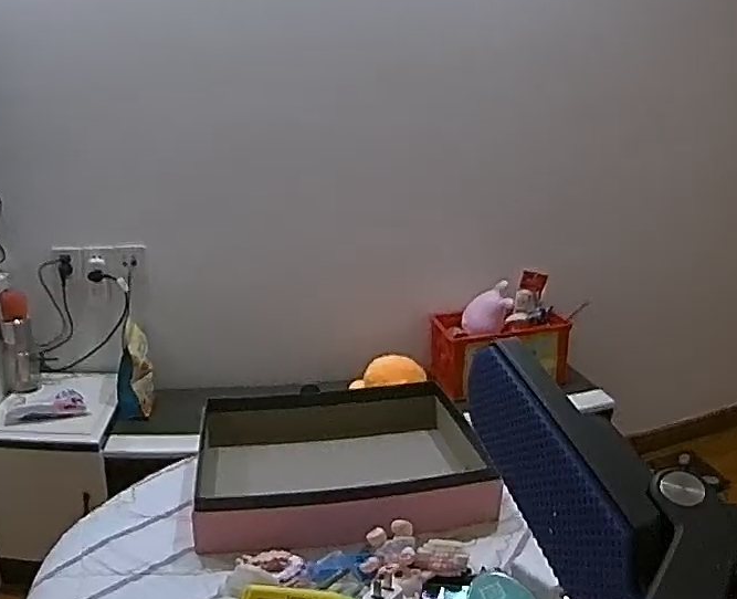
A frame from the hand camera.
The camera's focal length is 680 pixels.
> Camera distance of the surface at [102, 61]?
About 1.50 metres
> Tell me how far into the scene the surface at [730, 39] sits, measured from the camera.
About 1.82 metres
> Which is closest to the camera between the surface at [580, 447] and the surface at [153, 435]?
The surface at [580, 447]
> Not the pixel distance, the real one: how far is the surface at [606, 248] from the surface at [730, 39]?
About 0.78 metres
